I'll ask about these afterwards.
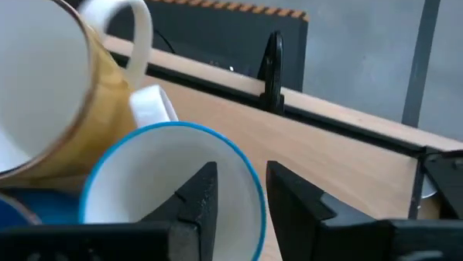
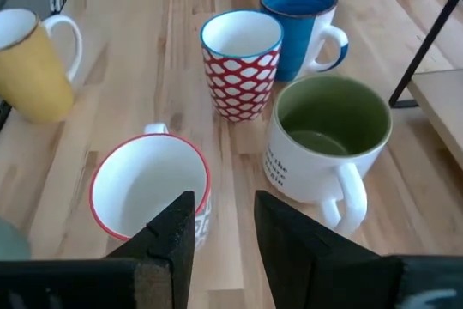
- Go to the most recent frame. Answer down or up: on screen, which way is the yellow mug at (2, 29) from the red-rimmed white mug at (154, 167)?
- Up.
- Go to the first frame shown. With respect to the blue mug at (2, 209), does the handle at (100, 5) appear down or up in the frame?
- Up.
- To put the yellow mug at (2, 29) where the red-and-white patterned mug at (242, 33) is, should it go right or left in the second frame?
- Right.
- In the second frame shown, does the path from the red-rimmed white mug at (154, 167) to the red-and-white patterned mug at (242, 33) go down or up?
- Up.
